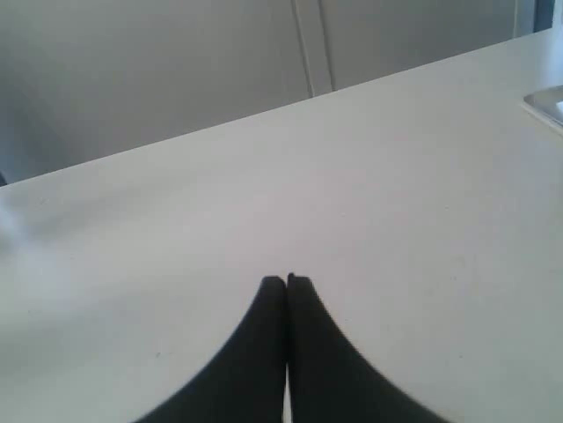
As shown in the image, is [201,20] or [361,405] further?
[201,20]

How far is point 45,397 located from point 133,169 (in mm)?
392

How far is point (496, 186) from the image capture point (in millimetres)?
424

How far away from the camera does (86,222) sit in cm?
53.9

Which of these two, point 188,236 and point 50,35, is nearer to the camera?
point 188,236

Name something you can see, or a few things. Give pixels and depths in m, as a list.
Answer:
- tray [547,105]: 0.535 m

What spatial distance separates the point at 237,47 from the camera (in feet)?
2.907

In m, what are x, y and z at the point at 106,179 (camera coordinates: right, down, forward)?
(-0.258, -0.019, 0.648)

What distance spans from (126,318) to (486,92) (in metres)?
0.553

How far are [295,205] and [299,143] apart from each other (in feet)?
0.557

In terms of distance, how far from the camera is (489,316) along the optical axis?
0.297 m

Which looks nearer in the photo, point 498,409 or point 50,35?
point 498,409

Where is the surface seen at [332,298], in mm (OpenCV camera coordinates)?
(41, 84, 342)

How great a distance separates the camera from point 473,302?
1.018 ft

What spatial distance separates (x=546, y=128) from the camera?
497mm

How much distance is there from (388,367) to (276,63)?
0.741 metres

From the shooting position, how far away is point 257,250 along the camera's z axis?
1.363 ft

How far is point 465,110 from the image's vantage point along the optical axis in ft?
1.922
